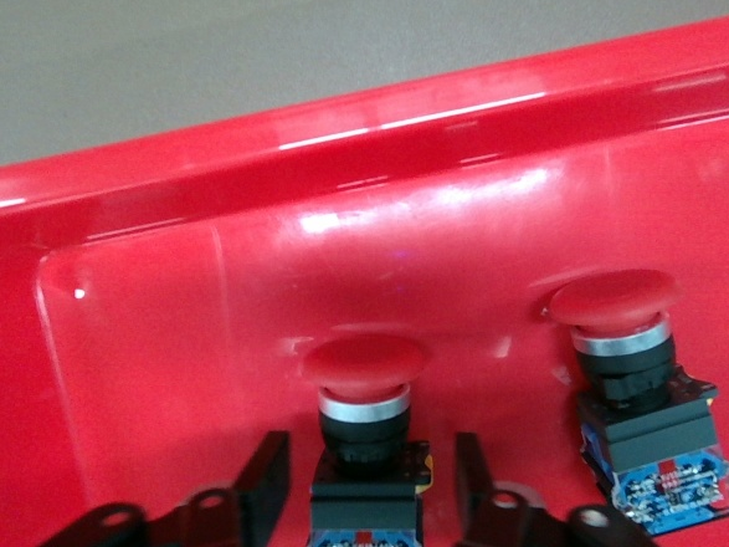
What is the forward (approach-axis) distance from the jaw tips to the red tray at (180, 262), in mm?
12
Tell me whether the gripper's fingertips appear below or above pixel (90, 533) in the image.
above
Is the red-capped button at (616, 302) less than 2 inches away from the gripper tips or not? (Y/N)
N
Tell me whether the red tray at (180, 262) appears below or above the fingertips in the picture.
above
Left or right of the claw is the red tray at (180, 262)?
left
